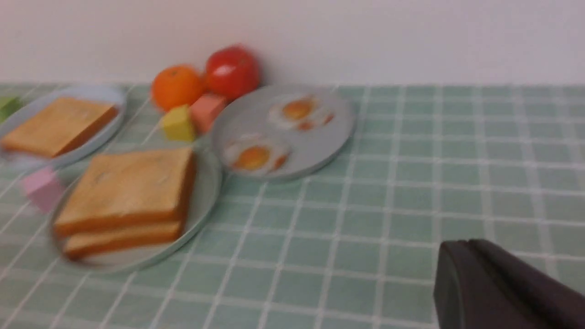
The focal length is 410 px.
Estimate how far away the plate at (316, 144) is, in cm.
52.8
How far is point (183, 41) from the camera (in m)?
0.622
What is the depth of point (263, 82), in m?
0.639
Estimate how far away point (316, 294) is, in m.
0.372
